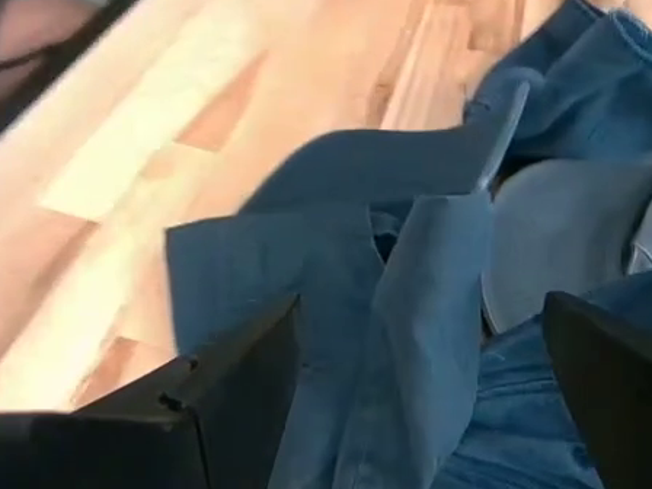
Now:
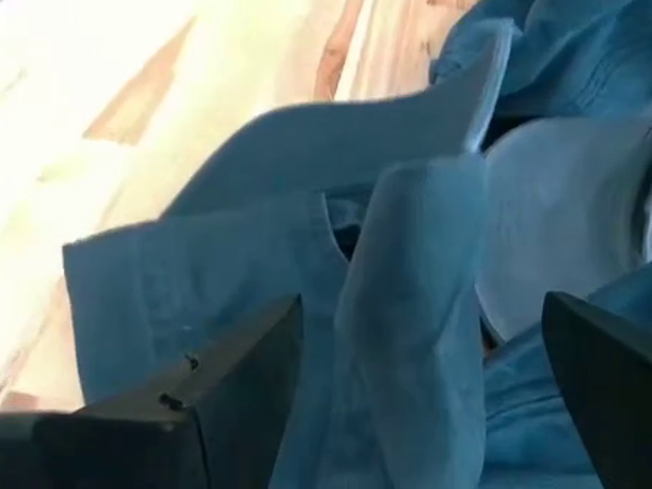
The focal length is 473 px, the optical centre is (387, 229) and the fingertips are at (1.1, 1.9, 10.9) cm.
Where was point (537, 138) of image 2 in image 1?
[546, 176]
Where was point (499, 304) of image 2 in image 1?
[502, 308]
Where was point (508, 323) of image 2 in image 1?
[504, 319]
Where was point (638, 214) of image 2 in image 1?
[626, 247]
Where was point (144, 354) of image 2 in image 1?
[224, 316]
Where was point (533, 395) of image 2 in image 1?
[520, 378]
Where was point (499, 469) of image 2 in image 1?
[483, 430]
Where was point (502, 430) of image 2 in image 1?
[489, 402]
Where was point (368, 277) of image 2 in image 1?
[400, 273]
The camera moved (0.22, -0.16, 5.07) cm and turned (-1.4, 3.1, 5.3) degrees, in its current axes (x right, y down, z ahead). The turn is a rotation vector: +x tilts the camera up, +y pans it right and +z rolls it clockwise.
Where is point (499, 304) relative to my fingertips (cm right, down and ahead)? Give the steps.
Match in image 1: (502, 308)
Lens distortion: small
With the camera's turn undone = (502, 308) rotated by (1.4, -3.1, -5.3) degrees = (481, 286)
Parallax in x = 481 - 499 = -18 px
Pixels from centre = 481 - 387 = 94 px
Depth = (focal length × move right - pixels from centre × move ahead) / parallax = (473 × 0.22 - 94 × 5.07) / (-18) = (104.06 - 476.58) / (-18) = -372.52 / (-18) = 20.7 cm
Right of the camera = (x - centre x) × depth / focal length = (499 - 387) × 20.7 / 473 = 4.9 cm
Down from the camera = (y - centre y) × depth / focal length = (304 - 229) × 20.7 / 473 = 3.3 cm
Offset = (right, down, depth) - fingertips = (4.9, 3.3, 20.7) - (1.1, 1.9, 10.9) = (3.8, 1.4, 9.8) cm
Between the fingers? no
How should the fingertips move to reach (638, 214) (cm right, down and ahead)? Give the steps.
Match in image 1: (626, 247)
Lens distortion: small
With the camera's turn undone = (626, 247) rotated by (1.4, -3.1, -5.3) degrees = (595, 215)
Parallax in x = 595 - 638 = -43 px
Pixels from centre = 595 - 387 = 208 px
Depth = (focal length × move right - pixels from centre × move ahead) / parallax = (473 × 0.22 - 208 × 5.07) / (-43) = (104.06 - 1054.56) / (-43) = -950.5 / (-43) = 22.1 cm
Right of the camera = (x - centre x) × depth / focal length = (638 - 387) × 22.1 / 473 = 11.7 cm
Down from the camera = (y - centre y) × depth / focal length = (214 - 229) × 22.1 / 473 = -0.7 cm
Offset = (right, down, depth) - fingertips = (11.7, -0.7, 22.1) - (1.1, 1.9, 10.9) = (10.6, -2.6, 11.2) cm
Between the fingers? no
